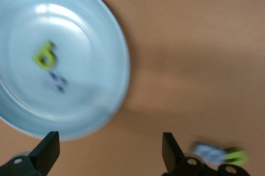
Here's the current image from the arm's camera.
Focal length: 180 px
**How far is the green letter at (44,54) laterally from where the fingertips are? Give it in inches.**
3.3 in to the left.

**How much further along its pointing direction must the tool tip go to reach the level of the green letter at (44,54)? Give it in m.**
Something like 0.054 m.

